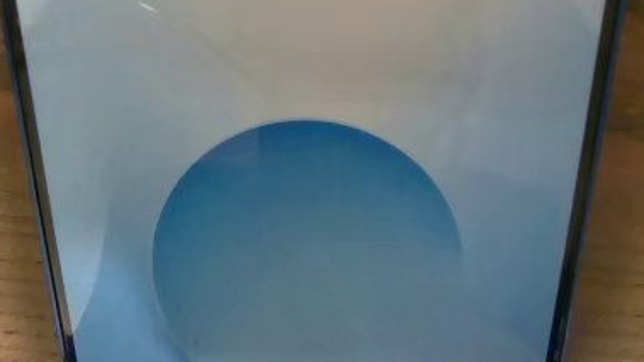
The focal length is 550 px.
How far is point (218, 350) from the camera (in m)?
0.081
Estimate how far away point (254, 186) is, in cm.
7.3
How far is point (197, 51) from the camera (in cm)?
6.7
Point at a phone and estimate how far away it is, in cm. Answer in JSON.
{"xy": [311, 94], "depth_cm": 6.9}
